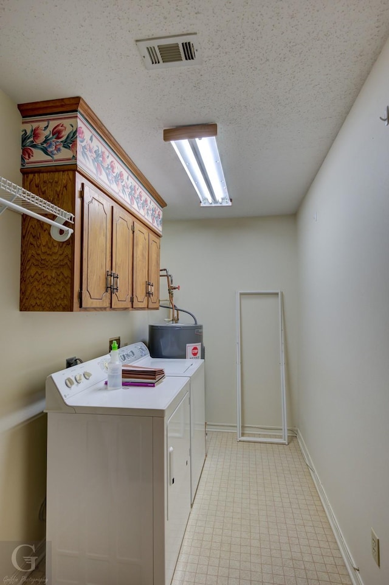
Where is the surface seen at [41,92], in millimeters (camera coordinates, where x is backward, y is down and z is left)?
(-1570, -993, 762)

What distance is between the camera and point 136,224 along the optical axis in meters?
2.49

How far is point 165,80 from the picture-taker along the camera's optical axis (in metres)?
1.49

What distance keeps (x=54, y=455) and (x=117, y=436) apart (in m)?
0.36

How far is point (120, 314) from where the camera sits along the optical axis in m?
2.93

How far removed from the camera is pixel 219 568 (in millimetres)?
1743

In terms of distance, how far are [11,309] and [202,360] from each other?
1.79 m

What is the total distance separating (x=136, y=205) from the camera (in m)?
2.50

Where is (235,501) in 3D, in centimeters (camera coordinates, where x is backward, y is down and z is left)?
(-233, 154, -30)

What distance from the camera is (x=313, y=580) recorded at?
65.1 inches

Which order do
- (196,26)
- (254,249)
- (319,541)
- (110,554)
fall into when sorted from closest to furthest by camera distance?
(196,26) → (110,554) → (319,541) → (254,249)

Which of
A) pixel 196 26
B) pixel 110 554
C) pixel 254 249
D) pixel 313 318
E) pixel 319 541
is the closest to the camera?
pixel 196 26

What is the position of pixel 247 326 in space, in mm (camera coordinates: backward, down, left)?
(-3662, 394, -616)

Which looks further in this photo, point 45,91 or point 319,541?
point 319,541

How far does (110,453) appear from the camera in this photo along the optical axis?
157 centimetres

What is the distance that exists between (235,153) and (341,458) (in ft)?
6.69

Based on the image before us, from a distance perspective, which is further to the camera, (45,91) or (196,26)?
(45,91)

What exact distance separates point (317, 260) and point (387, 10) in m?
1.58

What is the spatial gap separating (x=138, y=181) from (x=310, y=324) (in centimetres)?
191

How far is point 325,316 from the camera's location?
2.26 meters

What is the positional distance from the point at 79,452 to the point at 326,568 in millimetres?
1479

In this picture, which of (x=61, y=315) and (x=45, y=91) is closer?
(x=45, y=91)

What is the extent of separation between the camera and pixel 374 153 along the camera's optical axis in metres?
1.38
